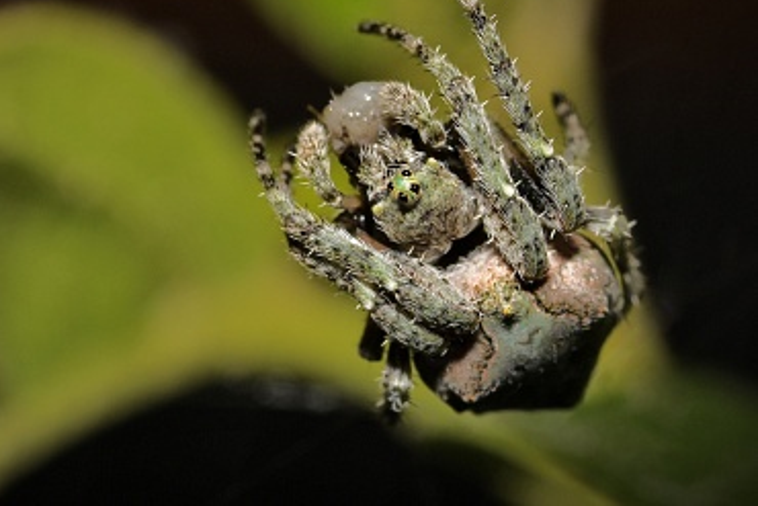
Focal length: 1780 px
Q1. What is the distance between the camera and the spider at <459, 230>?
A1. 6.5 cm

Q2. How far would I have to move to get from the surface at <513, 87> to the spider at <459, 230> in a straight line?
A2. 0.6 cm

Q3. Distance of the surface at <435, 148> from the lens?
A3. 6.5 cm

